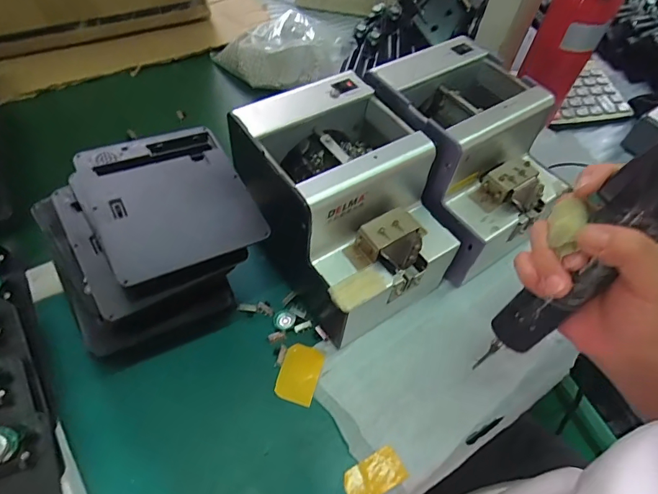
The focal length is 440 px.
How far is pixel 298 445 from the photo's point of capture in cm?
34.8

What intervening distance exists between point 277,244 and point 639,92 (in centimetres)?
58.2

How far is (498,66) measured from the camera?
0.421m

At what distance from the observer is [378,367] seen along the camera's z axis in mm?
384

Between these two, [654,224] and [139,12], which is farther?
[139,12]

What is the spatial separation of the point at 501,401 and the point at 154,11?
2.251 feet

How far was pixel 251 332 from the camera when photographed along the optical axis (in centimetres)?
40.0

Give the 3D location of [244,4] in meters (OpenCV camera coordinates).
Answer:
(-0.140, -0.400, 0.717)

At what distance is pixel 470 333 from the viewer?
414 millimetres

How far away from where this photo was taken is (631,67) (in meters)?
0.646

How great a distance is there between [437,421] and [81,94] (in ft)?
1.946

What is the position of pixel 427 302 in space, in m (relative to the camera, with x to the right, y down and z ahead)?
(0.097, 0.055, 0.427)

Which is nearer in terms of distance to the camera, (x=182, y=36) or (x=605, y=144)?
(x=605, y=144)

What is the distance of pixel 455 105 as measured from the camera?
40.8 centimetres

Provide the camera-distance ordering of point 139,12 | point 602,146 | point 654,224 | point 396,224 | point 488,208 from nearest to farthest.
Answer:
point 654,224 → point 396,224 → point 488,208 → point 602,146 → point 139,12

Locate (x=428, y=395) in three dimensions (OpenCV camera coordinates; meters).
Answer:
(0.086, 0.129, 0.380)

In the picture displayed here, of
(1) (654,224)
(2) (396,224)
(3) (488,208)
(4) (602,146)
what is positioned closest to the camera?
(1) (654,224)

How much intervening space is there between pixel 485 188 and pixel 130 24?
0.567m

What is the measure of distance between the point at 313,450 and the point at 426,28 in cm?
51.3

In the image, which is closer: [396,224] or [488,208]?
[396,224]

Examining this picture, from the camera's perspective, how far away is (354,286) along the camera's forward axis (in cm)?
34.0

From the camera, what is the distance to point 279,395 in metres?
0.371

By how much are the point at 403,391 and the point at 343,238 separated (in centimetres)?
14.3
